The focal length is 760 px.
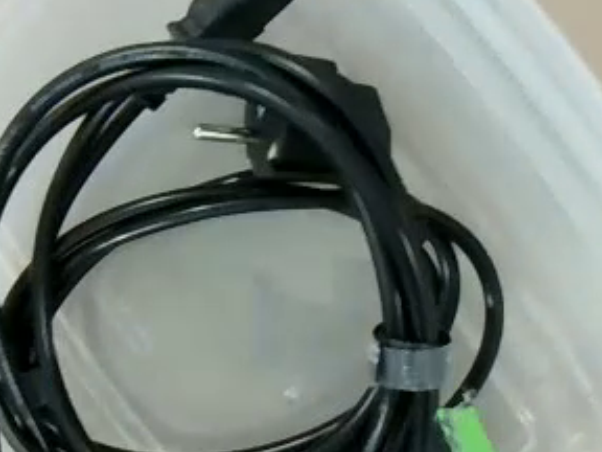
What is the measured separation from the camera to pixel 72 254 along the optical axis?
0.777ft

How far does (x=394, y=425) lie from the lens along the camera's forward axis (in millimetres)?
211

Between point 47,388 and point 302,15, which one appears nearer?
point 47,388

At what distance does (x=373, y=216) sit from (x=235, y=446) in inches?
4.60

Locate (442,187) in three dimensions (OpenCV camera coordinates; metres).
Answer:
(0.047, -0.013, 0.251)

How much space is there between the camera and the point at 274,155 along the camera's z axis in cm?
22.5

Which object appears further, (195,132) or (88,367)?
(88,367)

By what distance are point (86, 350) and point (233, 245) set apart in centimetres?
6.8

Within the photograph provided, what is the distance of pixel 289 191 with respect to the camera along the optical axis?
0.227m

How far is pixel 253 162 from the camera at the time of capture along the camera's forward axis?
23.5cm

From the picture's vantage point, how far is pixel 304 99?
0.623 ft

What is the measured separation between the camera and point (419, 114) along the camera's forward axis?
25.3 cm

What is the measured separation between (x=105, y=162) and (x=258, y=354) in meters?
0.086

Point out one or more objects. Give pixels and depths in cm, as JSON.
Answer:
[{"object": "round coil", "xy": [99, 214], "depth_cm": 25.8}]

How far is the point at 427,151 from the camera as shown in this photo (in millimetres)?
252

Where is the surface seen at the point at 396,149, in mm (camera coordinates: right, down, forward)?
(32, -26, 253)

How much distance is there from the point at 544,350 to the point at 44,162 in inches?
7.49

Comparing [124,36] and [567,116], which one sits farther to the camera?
[124,36]
